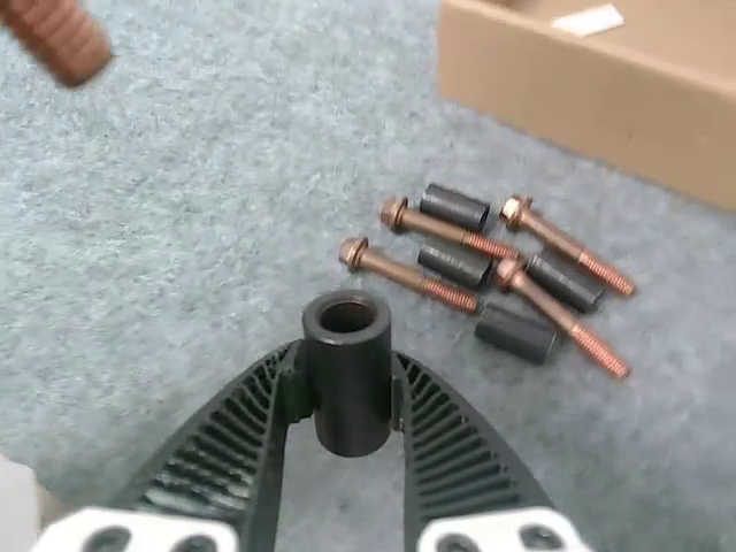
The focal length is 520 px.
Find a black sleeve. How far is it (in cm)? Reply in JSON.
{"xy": [346, 346], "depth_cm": 11.3}
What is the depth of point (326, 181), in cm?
30.7
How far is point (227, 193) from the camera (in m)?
0.310
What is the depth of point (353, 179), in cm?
30.6
